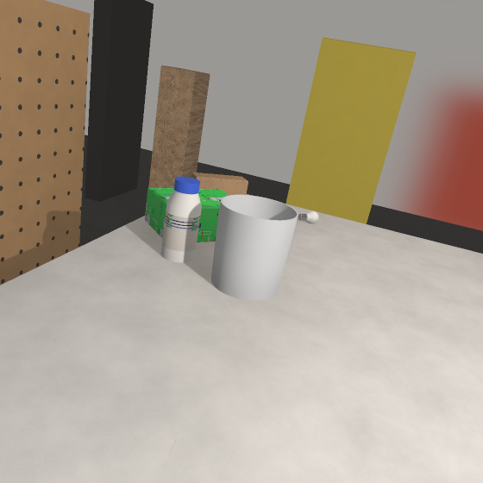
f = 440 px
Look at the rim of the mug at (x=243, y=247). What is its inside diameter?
about 8.3 cm
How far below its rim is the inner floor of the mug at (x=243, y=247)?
about 8.9 cm
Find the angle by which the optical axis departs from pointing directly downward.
about 69°
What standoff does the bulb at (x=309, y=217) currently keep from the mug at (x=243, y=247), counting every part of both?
about 22.5 cm
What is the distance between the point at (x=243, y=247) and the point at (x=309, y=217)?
about 34.1 cm
